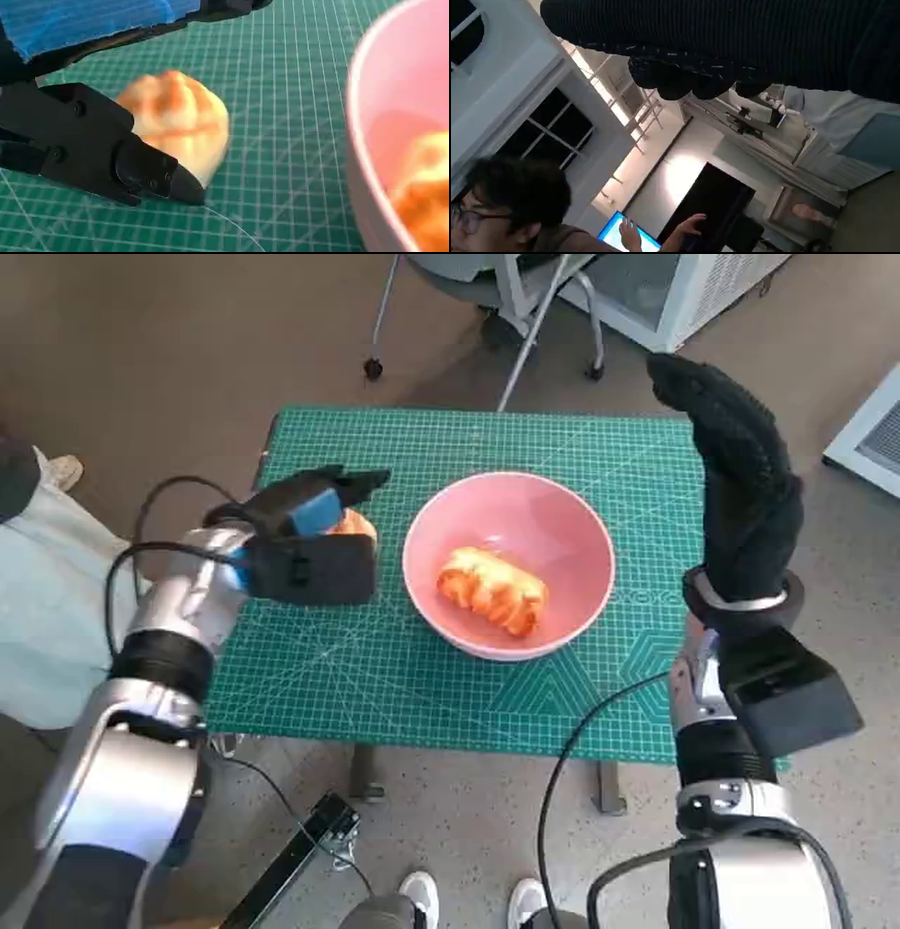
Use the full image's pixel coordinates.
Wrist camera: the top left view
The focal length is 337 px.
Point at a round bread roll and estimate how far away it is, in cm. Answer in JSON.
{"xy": [175, 121], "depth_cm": 17.4}
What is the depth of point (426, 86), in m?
0.18
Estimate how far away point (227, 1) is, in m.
0.11
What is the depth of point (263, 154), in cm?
20.5
